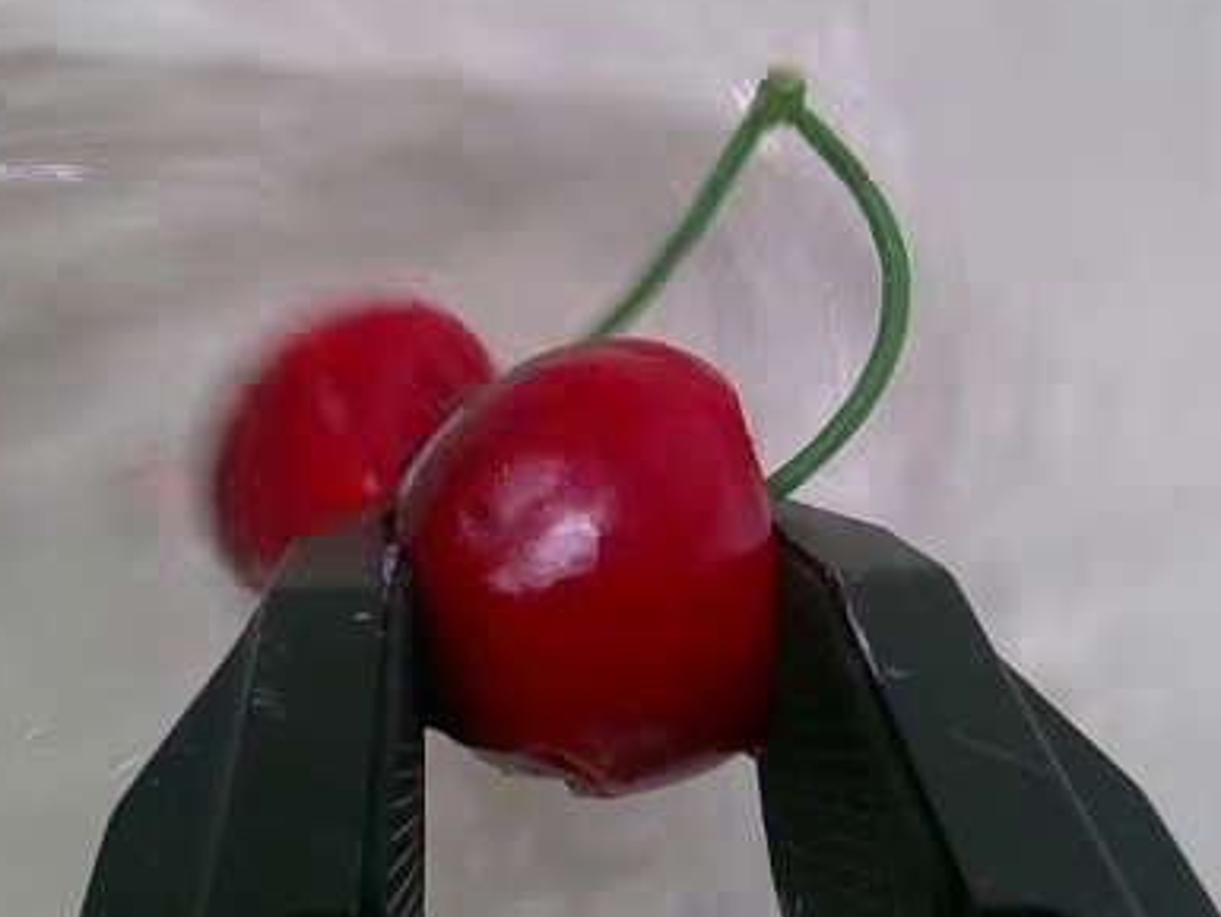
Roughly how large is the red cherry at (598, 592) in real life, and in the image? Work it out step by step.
Real span ≈ 3.0 cm
Endpoints: (556, 352), (632, 787)
Apparent span = √((632 - 556)² + (787 - 352)²) = 442 px
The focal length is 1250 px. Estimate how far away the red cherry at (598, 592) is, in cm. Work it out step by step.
Depth = focal length · real span / apparent span = 1250 · 3.0 / 442 = 8.5 cm
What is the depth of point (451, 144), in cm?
14.8
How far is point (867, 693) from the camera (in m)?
0.068
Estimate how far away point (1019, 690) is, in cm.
6.8
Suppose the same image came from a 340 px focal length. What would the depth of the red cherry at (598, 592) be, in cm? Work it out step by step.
Depth = focal length · real span / apparent span = 340 · 3.0 / 442 = 2.3 cm
